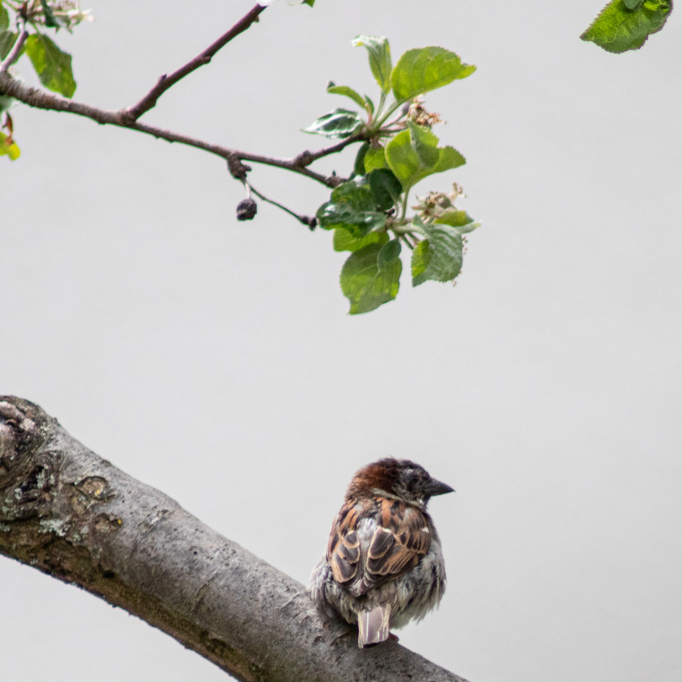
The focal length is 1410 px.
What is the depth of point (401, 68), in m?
0.687
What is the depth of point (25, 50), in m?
0.828
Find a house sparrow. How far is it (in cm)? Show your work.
Position in the image: (383, 550)
Edges: (360, 645), (403, 459)
Size in pixels = sqrt((403 - 360)**2 + (645 - 459)**2) = 191 px
Real size ~ 12.0 cm
Depth = focal length * real size / size in pixels = 1410 * 12.0 / 191 = 88.6 cm
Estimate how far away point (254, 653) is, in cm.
70.9
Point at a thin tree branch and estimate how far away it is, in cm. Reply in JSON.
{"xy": [117, 120], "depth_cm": 74.6}
